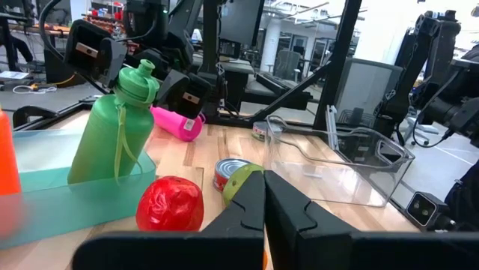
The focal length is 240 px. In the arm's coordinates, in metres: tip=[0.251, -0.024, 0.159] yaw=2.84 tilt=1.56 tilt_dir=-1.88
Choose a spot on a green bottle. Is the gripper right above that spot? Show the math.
Green bottle: pixel (113, 127)
Going straight down, the gripper lands: below the picture
Offset right in the picture ≈ -0.144 m
Offset up in the picture ≈ 0.154 m
Picture right, in the arm's axes = (cos(yaw), sin(yaw)) = (cos(2.84), sin(2.84)) = (-0.955, 0.297)
Picture up, in the arm's axes = (-sin(yaw), cos(yaw)) = (-0.297, -0.955)
Move = offset right * picture right + offset up * picture up = -0.144 * (-0.955, 0.297) + 0.154 * (-0.297, -0.955) = (0.092, -0.190) m
Goal = tip + move = (0.251, -0.024) + (0.092, -0.190) = (0.343, -0.214) m
Length of the move = sqrt(0.092^2 + (-0.190)^2) = 0.211 m
Lined up (within 0.02 m)? 0.211 >= 0.02, so no
